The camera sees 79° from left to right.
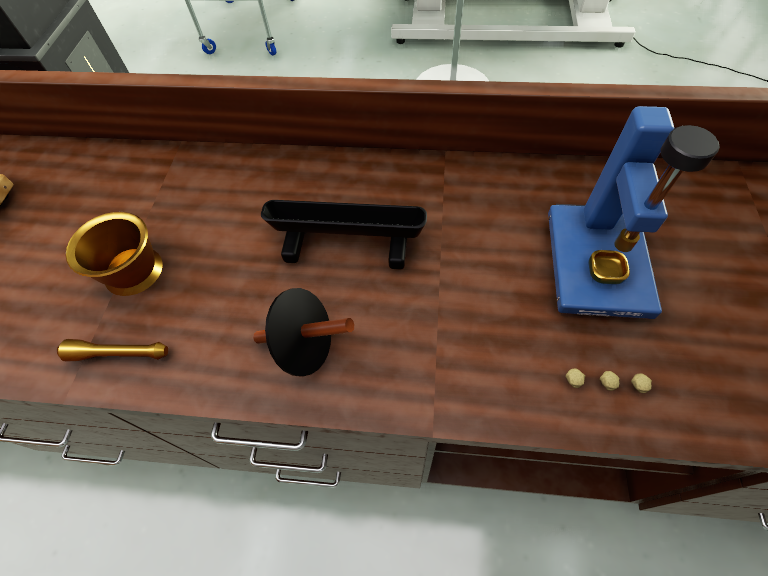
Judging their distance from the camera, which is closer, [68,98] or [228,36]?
[68,98]

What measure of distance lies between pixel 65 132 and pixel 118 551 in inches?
47.30

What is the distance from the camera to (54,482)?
151.1 cm

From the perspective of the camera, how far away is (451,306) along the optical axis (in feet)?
2.680

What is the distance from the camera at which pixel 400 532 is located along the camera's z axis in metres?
1.395

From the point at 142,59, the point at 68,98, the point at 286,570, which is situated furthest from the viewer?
the point at 142,59

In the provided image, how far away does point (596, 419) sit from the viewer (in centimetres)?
70.7

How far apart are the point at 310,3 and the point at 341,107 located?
8.026ft

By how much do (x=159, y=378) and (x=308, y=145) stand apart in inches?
22.63

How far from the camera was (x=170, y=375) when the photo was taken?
0.774 m

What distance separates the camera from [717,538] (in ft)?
4.432

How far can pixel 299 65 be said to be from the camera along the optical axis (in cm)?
258.4

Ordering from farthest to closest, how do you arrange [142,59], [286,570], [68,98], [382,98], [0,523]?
[142,59], [0,523], [286,570], [68,98], [382,98]

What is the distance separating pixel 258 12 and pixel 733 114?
2826 mm

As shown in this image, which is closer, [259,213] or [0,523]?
[259,213]

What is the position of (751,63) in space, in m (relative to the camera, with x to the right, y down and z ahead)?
(1.916, -1.170, 2.423)

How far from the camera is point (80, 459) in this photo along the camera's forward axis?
4.132 ft

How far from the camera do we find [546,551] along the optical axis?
1.353 metres

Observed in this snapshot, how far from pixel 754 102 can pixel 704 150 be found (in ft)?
1.507

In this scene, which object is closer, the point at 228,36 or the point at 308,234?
the point at 308,234

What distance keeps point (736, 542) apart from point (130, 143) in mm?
1945

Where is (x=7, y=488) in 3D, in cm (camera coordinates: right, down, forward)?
(-122.2, 65.1, 150.8)

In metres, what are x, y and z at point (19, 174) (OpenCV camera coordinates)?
(-0.809, -0.252, 1.032)
